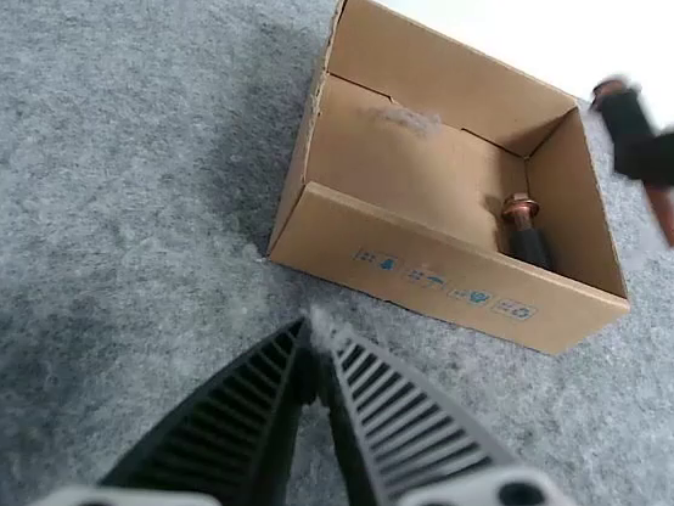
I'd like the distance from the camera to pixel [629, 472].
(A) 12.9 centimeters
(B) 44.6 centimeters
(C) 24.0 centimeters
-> C
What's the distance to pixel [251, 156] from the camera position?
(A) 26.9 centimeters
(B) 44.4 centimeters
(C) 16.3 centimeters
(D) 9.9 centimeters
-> A
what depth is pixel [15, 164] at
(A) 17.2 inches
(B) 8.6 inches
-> B
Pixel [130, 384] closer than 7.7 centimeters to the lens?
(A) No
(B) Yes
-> A
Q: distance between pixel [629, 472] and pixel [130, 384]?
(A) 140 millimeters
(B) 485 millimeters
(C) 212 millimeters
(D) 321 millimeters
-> C
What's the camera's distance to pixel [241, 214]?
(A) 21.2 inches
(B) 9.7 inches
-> B
